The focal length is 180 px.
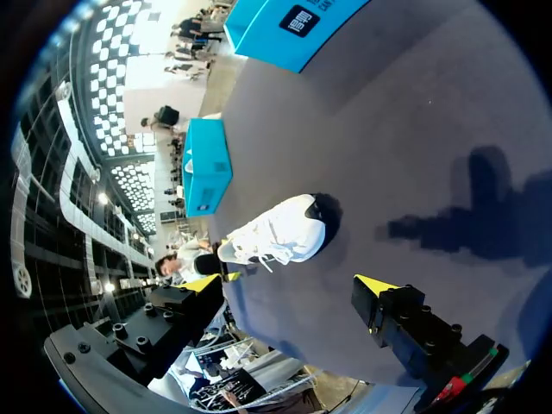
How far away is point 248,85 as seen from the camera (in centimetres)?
46.3

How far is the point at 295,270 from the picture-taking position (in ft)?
1.237

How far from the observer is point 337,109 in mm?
243

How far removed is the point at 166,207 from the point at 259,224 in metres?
7.613

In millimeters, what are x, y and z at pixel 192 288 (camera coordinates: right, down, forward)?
(-51, 41, 82)

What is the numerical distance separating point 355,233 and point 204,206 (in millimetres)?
688

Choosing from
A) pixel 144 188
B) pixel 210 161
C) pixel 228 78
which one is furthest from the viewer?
pixel 144 188

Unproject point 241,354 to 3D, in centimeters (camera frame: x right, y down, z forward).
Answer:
(-106.1, 320.3, 306.2)

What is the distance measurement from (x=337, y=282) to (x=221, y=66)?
4.905m

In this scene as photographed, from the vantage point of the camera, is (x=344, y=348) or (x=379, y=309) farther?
(x=344, y=348)

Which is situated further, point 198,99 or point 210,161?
point 198,99

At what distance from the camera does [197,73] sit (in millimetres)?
3680

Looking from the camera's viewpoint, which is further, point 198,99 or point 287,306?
point 198,99

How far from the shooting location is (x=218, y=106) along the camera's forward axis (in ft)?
10.325

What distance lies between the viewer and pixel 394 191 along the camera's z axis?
0.196 meters

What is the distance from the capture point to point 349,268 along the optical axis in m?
0.263

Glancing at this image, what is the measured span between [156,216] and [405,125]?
7959mm

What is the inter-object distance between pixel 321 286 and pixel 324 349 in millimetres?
175

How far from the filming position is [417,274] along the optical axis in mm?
174

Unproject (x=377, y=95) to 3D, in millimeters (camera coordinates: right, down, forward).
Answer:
(120, -157, 186)

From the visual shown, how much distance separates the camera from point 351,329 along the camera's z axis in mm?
262

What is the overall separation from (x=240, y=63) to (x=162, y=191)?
578.0 centimetres

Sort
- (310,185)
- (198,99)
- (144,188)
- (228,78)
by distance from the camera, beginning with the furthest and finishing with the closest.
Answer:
(144,188)
(198,99)
(228,78)
(310,185)
